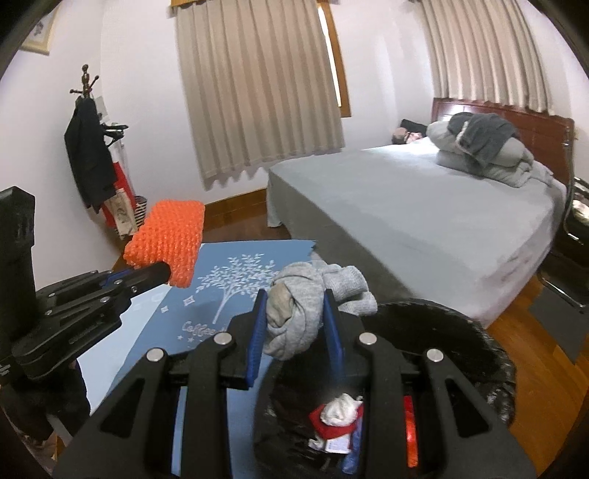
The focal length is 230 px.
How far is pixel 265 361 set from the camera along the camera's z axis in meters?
0.296

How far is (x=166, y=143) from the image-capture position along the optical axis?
5.903 ft

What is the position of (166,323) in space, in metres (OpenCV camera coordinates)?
(-0.265, 0.167, 0.385)

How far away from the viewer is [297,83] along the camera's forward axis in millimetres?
1862

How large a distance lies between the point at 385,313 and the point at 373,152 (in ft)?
5.753

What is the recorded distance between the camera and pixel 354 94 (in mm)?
2161

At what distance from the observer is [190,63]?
1.466 m

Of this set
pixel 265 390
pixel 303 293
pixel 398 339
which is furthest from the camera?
pixel 398 339

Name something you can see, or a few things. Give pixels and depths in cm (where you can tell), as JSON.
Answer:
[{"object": "coat stand", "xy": [86, 81]}, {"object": "black-lined trash bin", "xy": [490, 361]}, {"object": "knotted grey sock", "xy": [302, 313], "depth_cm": 10.2}]

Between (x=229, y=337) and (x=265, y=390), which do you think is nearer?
(x=229, y=337)

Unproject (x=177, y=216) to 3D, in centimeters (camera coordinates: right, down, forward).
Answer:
(-11.7, -2.5, 20.1)

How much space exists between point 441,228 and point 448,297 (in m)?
0.266

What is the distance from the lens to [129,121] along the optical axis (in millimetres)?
1522

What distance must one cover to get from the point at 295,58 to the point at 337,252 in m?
2.090

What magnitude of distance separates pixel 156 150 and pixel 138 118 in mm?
416

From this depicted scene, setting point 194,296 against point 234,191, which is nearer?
point 194,296

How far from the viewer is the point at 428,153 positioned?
61.62 inches

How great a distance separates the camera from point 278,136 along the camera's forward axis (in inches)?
81.75
